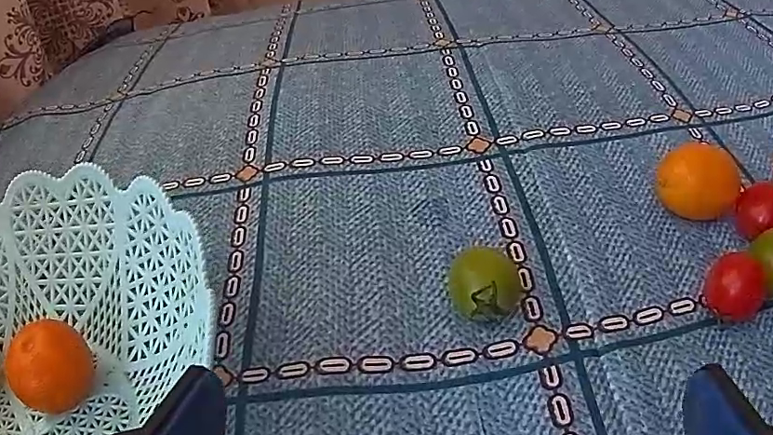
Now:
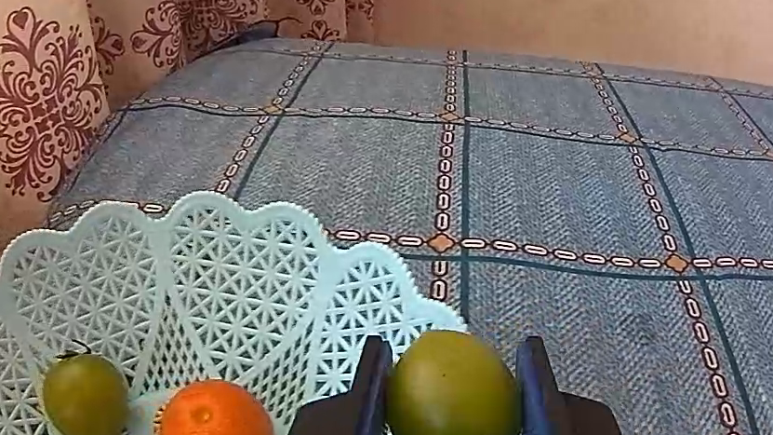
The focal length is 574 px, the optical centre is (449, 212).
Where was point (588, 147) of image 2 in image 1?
[399, 59]
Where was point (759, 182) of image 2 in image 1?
[582, 55]
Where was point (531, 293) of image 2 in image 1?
[324, 199]
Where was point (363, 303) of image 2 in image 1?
[145, 230]
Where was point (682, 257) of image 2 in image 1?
[484, 139]
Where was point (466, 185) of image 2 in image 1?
[273, 118]
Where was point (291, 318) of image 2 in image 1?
[104, 260]
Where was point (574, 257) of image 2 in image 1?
[370, 159]
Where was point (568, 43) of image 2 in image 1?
out of view
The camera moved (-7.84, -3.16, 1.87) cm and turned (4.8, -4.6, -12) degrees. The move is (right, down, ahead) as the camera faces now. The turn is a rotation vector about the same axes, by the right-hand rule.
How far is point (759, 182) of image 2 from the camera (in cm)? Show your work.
Same point in image 1: (582, 55)
Lens distortion: too large to triangulate
Depth by eye ≈ 36.3 cm
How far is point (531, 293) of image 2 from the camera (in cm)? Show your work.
Same point in image 1: (324, 199)
Lens distortion: small
Corrected for the turn = (324, 199) rotated by (-4.8, 4.6, 12) degrees = (372, 226)
Shift in x = 372 - 531 = -159 px
Pixels from centre = 372 - 449 = -77 px
Depth = (focal length * move right - pixels from centre * move ahead) / shift = (574 * (-7.84) - (-77) * 1.87) / (-159) = (-4500.16 - (-143.99)) / (-159) = -4356.17 / (-159) = 27.4 cm
